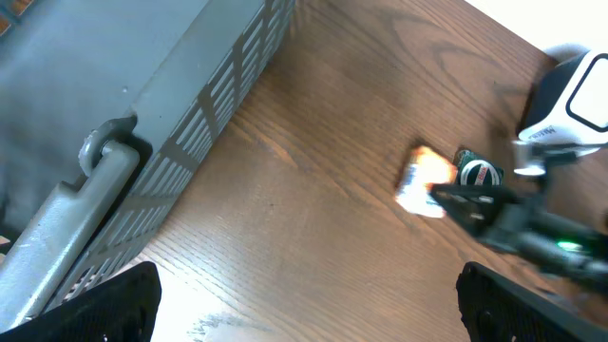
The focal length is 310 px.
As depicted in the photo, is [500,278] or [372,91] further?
[372,91]

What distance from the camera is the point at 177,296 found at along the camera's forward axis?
1.130 feet

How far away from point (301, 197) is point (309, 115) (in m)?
0.105

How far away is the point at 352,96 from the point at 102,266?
32.9cm

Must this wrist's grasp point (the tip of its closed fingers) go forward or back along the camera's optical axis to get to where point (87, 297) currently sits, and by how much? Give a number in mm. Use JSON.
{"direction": "back", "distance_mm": 23}

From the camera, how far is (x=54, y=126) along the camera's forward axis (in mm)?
343

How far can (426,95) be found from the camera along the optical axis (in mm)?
429

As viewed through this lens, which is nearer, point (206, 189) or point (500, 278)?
point (500, 278)

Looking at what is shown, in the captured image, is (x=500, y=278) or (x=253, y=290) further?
(x=253, y=290)

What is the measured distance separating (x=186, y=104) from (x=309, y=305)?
28.4 centimetres

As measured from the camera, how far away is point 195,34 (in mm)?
179

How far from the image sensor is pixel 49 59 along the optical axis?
1.152 ft

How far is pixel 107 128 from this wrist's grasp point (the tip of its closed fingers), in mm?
128

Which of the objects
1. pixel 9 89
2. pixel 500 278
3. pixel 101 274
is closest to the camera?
pixel 500 278

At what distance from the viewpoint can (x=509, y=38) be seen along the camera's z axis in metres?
0.465

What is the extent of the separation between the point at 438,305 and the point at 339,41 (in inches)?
14.60

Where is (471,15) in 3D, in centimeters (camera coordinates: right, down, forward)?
(24.8, -23.5, 45.9)

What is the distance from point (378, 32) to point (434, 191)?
0.232 m

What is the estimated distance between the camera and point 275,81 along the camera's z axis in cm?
39.5

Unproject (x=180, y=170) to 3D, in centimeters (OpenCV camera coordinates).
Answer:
(-10.7, -0.1, 26.1)

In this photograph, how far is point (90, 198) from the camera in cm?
14.6

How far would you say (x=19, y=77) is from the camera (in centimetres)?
34.3

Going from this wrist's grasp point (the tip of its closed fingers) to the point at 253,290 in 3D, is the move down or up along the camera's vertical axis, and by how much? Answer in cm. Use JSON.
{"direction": "down", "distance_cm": 10.4}

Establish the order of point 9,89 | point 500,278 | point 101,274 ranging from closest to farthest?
point 500,278 → point 101,274 → point 9,89

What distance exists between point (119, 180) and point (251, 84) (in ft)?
0.730

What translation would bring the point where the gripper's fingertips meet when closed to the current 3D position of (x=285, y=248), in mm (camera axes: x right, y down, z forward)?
(-24, 58, 276)

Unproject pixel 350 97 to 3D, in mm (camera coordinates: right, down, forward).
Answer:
(58, -99, 409)
